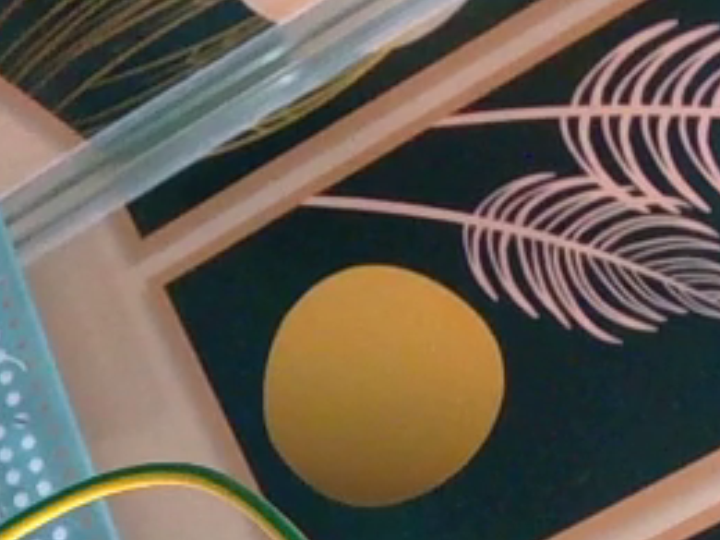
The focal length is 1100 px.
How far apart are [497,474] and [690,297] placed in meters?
0.181

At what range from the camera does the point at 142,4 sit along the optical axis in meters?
0.752

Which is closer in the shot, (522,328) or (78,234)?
(522,328)

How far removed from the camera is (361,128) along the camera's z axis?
84.9 centimetres

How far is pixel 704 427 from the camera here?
28.89 inches

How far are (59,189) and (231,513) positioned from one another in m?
0.290

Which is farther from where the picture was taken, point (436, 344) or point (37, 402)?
point (436, 344)

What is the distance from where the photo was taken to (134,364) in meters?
0.850

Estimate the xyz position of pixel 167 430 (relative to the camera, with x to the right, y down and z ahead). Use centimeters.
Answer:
(-14.7, 12.3, 83.0)

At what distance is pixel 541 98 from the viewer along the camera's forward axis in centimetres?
81.7

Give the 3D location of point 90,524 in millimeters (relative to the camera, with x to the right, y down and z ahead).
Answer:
(-151, 142, 601)

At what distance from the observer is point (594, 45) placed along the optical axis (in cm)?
81.6

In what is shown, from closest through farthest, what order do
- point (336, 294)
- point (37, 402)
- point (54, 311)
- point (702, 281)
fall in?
1. point (37, 402)
2. point (702, 281)
3. point (336, 294)
4. point (54, 311)

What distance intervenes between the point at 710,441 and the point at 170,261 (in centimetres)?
42.5

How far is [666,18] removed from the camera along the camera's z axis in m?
0.806

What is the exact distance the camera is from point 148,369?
84.6 cm

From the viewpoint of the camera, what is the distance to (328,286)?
2.713 ft

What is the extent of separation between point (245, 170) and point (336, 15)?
13.7 cm

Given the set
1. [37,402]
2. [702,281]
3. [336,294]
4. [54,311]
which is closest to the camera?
[37,402]

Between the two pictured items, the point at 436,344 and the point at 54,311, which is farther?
the point at 54,311

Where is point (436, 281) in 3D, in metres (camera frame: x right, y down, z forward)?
(0.056, 0.009, 0.806)

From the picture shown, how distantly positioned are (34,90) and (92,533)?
1.099 ft

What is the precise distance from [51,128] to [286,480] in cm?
31.6
